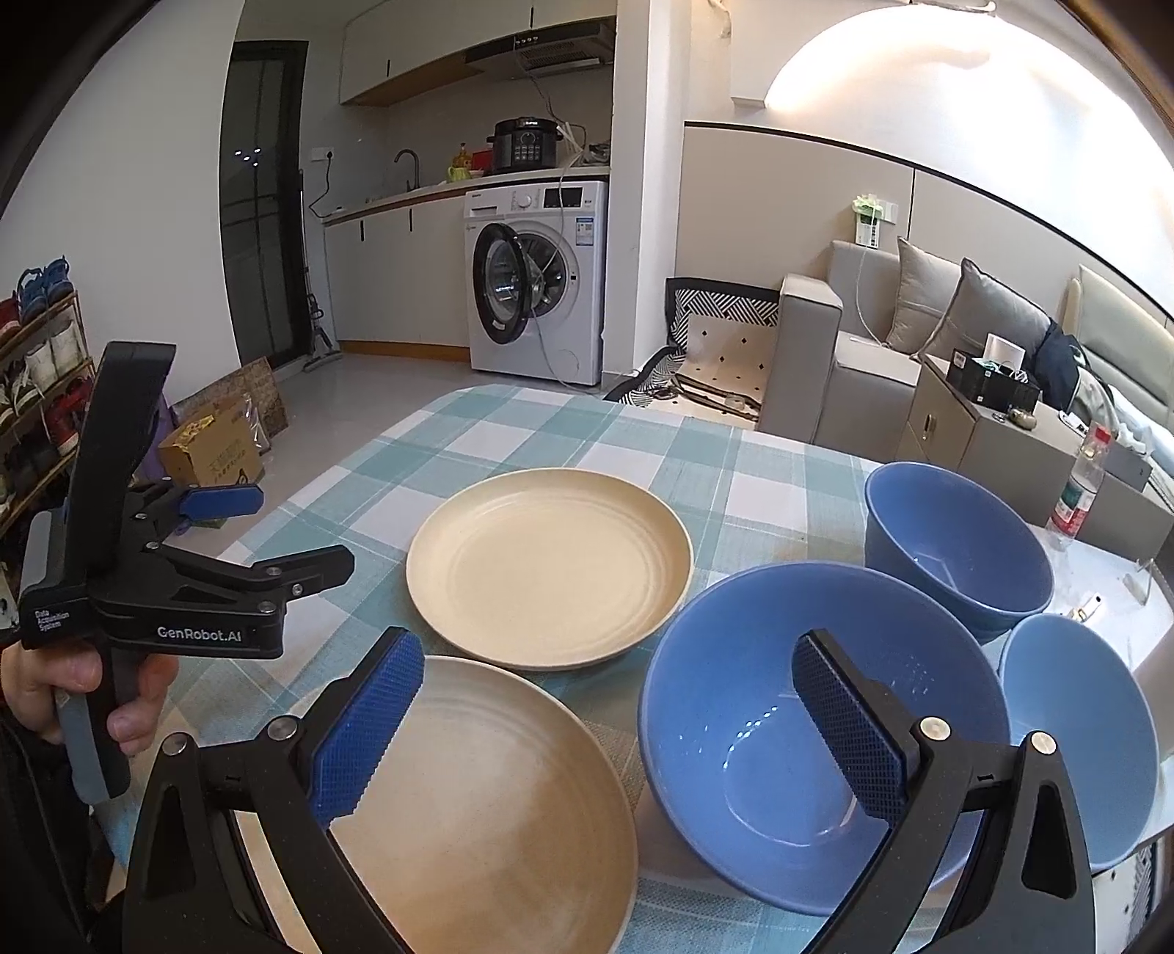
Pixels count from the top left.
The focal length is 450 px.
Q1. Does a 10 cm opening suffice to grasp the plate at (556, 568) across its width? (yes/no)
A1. No.

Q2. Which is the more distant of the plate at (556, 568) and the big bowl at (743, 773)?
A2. plate

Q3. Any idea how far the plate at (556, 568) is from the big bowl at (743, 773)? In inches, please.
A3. 7.6

